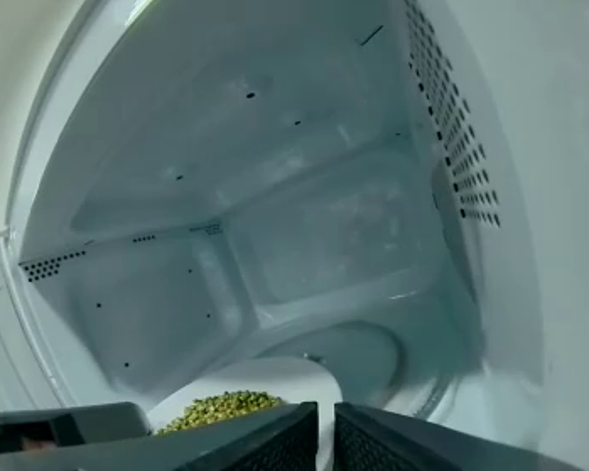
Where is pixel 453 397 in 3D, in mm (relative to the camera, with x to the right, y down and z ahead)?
(84, 85, 103)

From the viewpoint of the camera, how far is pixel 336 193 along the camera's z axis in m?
0.304

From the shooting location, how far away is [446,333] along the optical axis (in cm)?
16.9

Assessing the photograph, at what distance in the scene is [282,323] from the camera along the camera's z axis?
351mm

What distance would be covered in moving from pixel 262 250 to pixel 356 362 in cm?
21.8

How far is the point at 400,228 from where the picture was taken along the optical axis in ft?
0.915

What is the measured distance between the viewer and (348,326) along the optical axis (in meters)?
0.257

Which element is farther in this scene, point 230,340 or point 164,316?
point 230,340

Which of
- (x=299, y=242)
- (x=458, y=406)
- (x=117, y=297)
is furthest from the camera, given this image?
(x=299, y=242)

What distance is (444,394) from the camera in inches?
4.28

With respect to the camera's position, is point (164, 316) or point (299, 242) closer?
point (164, 316)

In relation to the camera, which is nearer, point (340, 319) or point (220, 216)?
point (340, 319)

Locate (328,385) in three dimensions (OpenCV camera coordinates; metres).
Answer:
(0.017, 0.080, 0.121)

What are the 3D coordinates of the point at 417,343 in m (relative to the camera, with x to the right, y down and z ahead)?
(0.097, 0.085, 0.176)

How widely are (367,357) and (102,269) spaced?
0.262 meters

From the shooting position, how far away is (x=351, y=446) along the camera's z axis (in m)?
0.077

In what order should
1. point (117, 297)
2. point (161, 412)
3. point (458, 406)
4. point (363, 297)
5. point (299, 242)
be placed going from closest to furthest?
point (458, 406) < point (161, 412) < point (117, 297) < point (363, 297) < point (299, 242)

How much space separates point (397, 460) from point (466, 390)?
3.17 inches

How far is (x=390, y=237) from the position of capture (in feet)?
0.938

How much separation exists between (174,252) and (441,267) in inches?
12.78

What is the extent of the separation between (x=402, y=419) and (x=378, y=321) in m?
0.174

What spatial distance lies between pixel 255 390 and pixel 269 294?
235 millimetres

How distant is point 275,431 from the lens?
0.238 feet
